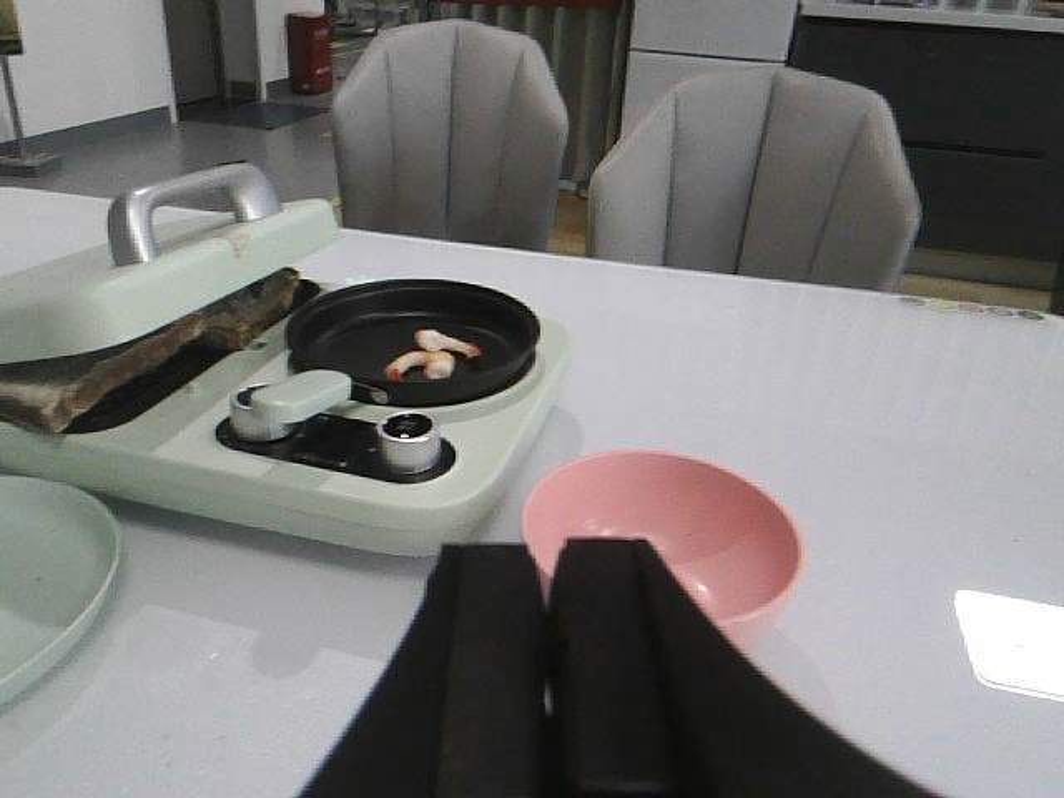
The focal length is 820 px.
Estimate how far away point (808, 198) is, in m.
1.239
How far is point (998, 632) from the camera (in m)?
0.416
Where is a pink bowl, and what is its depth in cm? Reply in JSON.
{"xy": [719, 531], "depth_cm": 42.6}
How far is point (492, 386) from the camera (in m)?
0.485
